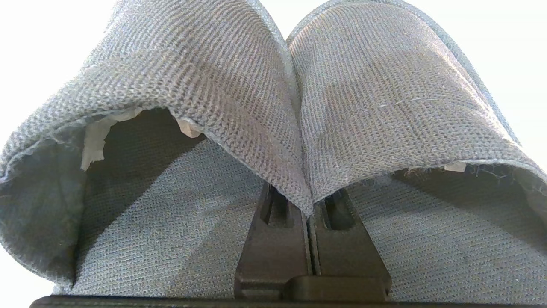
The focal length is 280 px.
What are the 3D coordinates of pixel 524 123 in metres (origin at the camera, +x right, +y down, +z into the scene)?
(0.515, -0.071, 0.566)

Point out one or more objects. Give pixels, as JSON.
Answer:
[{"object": "slippers", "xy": [274, 107]}]

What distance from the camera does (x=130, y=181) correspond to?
14.8 cm

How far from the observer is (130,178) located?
14.8 centimetres

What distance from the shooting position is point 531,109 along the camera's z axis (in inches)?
22.10

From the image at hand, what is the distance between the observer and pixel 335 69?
13.6 centimetres

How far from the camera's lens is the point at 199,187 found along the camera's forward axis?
0.498ft

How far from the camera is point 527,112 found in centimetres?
56.2

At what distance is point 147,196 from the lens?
148 millimetres

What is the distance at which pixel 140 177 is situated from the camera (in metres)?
0.150
